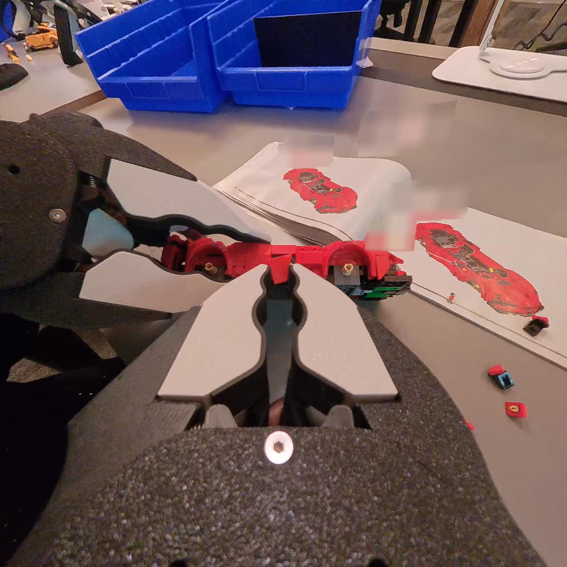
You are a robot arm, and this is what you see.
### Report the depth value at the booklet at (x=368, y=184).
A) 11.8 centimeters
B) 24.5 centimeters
B) 24.5 centimeters

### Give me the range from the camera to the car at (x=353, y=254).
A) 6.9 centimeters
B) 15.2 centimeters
B) 15.2 centimeters

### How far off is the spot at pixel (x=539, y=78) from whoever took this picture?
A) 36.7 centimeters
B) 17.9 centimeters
A) 36.7 centimeters

